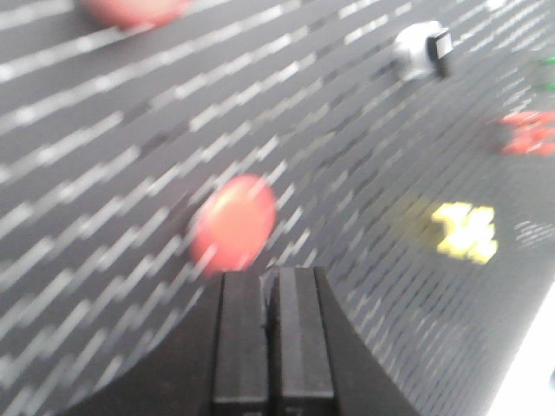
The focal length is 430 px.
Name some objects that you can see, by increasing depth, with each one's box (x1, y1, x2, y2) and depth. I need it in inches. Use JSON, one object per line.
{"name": "red round object", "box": [190, 175, 276, 276], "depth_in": 8.1}
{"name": "white and black object", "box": [394, 21, 454, 81], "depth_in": 12.0}

